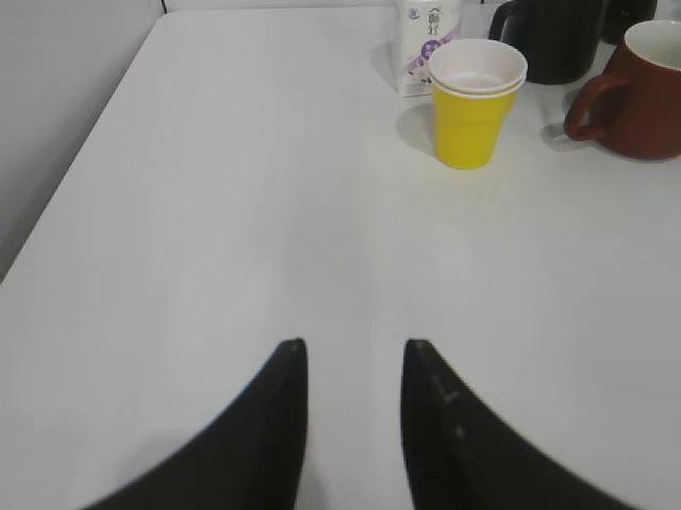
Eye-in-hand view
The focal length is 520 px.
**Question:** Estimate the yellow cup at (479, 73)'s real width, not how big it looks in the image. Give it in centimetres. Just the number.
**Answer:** 5.7

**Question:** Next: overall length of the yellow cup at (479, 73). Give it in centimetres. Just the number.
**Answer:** 10.1

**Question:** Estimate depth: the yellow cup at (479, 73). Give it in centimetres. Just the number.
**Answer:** 42.2

